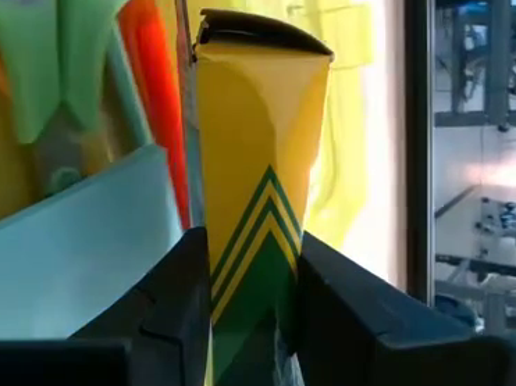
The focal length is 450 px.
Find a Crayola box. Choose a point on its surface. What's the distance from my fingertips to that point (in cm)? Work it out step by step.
Where the fingertips would meet: at (253, 245), depth ≈ 10.9 cm
Crayola box: at (262, 61), depth ≈ 7.6 cm
Forward = object depth − fingertip depth = 7.6 − 10.9 = -3.3 cm
Right of the fingertips ≈ -0.2 cm
Down from the fingertips ≈ -3.7 cm
Total distance = √(forward² + right² + down²) = √((-3.3)² + (-0.2)² + (-3.7)²) = 5.0 cm
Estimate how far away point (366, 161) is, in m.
0.349
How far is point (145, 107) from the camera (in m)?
0.161
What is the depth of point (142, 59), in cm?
15.9
